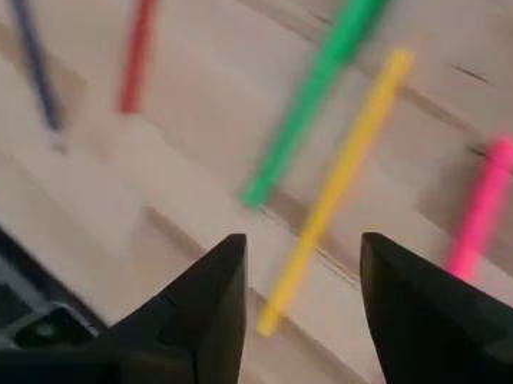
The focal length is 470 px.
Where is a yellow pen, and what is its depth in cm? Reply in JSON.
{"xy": [336, 186], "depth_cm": 22.1}
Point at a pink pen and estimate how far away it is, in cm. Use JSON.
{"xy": [483, 209], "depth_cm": 19.5}
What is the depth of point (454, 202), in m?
0.204
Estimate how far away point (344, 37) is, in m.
0.201
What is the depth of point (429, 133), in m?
0.203
